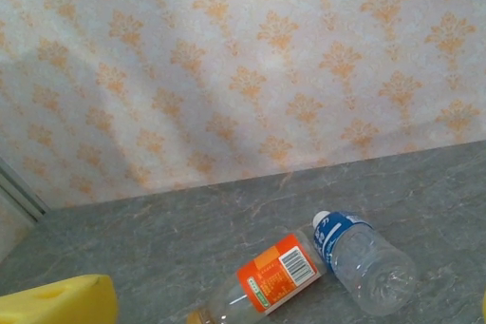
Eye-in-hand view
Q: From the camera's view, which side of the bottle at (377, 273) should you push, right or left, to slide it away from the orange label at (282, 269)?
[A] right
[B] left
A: B
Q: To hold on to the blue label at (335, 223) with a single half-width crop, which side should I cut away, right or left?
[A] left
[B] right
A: A
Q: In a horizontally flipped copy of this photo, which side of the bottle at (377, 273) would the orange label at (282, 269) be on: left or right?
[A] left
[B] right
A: B
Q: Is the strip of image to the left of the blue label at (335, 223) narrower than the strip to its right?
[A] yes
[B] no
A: B
